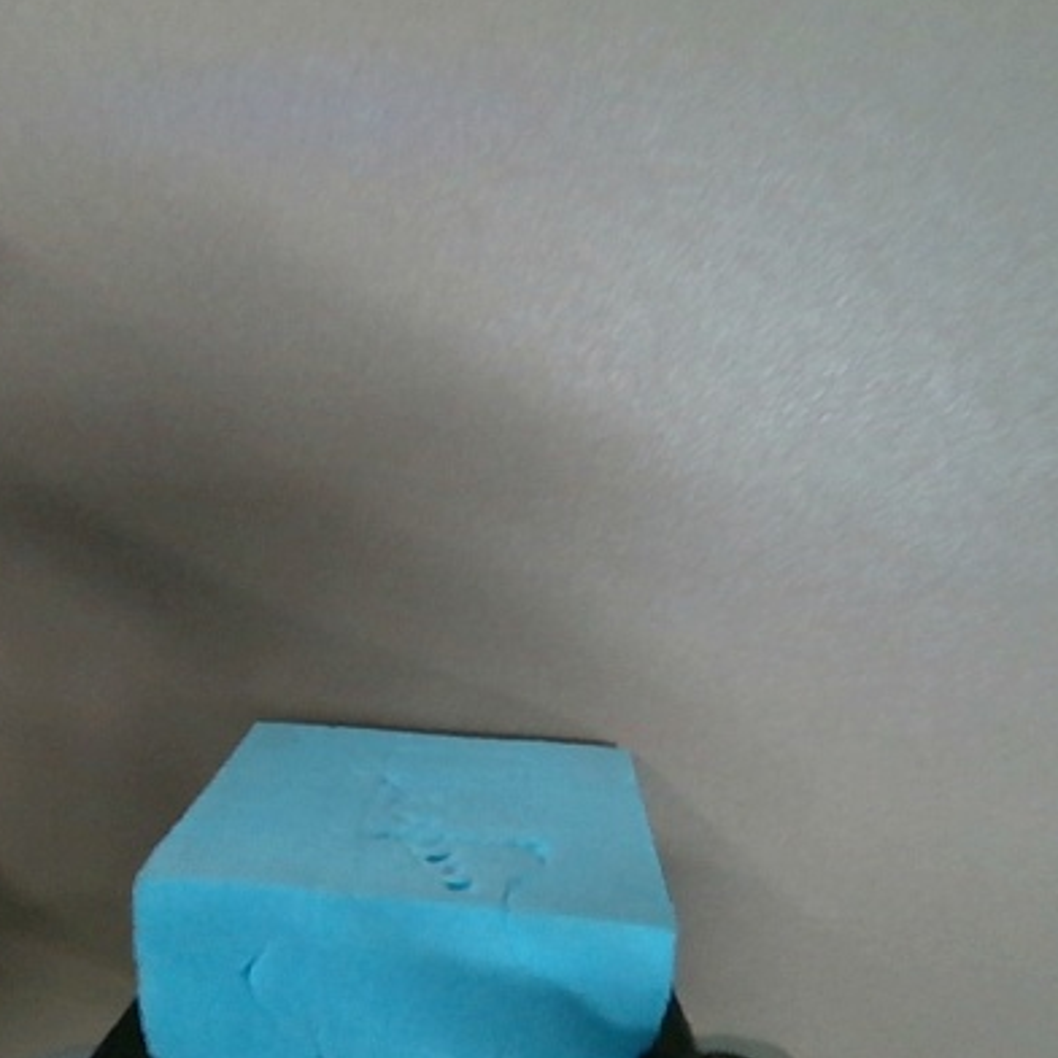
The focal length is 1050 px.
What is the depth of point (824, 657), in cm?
16.4
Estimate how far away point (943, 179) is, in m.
0.151
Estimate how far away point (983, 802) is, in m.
0.168
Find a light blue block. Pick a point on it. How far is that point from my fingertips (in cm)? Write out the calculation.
Where the fingertips would meet: at (415, 973), depth ~ 16.4 cm
Light blue block: at (408, 932), depth ~ 11.7 cm
Forward = object depth - fingertip depth = 11.7 - 16.4 = -4.7 cm
Right of the fingertips ~ 0.2 cm
Down from the fingertips ~ -2.1 cm
Straight-line distance = sqrt(forward**2 + right**2 + down**2) = sqrt((-4.7)**2 + 0.2**2 + (-2.1)**2) = 5.2 cm
